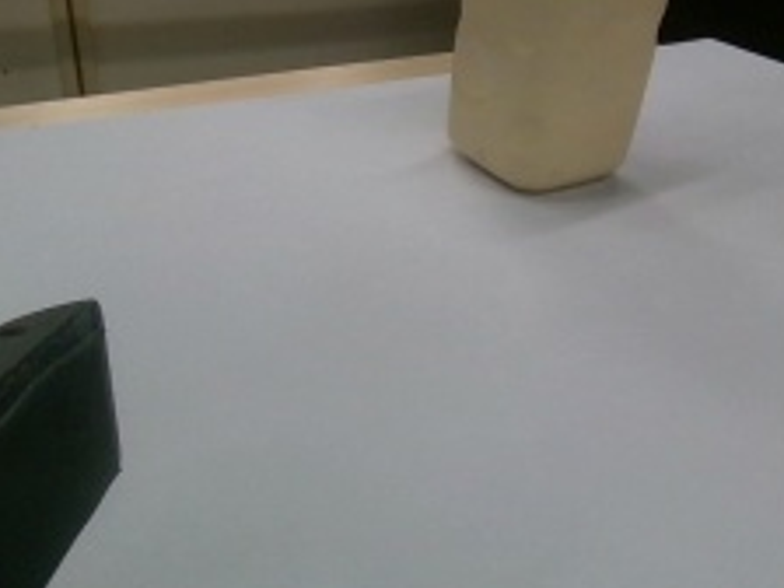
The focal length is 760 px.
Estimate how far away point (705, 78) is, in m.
0.601
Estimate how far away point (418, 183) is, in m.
0.401
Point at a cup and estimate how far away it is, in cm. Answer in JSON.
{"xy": [554, 64], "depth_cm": 35.7}
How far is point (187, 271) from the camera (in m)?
0.314
